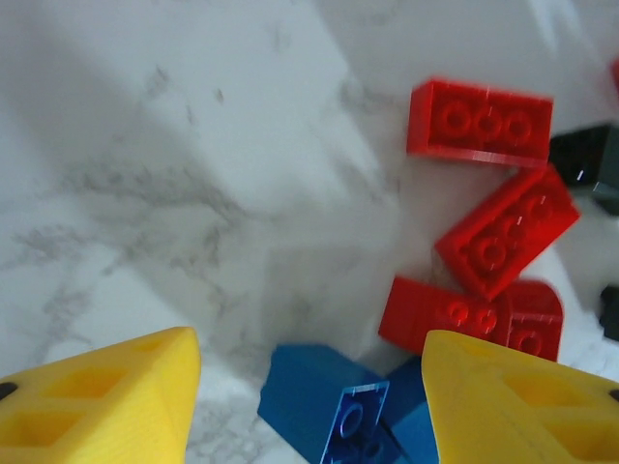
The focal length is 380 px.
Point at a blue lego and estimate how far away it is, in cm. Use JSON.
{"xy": [321, 400], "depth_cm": 14.1}
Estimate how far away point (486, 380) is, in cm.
6.6
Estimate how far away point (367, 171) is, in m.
0.183
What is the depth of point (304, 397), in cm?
14.6
